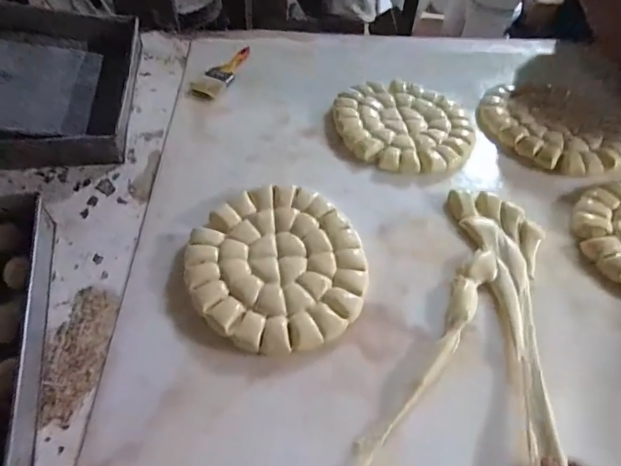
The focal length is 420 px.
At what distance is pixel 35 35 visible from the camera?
0.852 meters

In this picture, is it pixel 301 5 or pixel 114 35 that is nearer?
pixel 114 35

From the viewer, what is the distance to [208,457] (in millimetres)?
487

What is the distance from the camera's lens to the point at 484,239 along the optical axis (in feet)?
2.206

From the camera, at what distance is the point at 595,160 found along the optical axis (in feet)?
2.541

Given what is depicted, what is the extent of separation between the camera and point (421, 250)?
2.158 feet

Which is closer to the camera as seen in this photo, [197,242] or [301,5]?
[197,242]

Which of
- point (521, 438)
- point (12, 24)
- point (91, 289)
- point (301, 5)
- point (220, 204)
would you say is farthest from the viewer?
point (301, 5)

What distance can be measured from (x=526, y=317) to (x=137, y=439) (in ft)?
1.755

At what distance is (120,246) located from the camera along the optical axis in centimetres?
64.8

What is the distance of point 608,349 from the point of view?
58.3cm

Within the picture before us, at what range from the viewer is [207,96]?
0.868m

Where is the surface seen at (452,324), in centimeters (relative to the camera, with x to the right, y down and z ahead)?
(19.9, 12.7, 58.2)

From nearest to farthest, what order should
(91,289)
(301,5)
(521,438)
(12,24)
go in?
1. (521,438)
2. (91,289)
3. (12,24)
4. (301,5)

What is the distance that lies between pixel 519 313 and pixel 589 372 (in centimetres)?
11.5

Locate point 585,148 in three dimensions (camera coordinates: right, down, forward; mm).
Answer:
(532, -163, 806)

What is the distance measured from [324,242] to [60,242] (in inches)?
15.89

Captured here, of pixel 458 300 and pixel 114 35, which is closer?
pixel 458 300

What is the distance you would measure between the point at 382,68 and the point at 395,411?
2.694 feet

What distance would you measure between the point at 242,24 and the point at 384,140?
1.071 metres

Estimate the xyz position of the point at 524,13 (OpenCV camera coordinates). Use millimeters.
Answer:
(1204, -1236, 2343)

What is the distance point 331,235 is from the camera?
642 mm

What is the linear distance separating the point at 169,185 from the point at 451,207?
1.599 feet
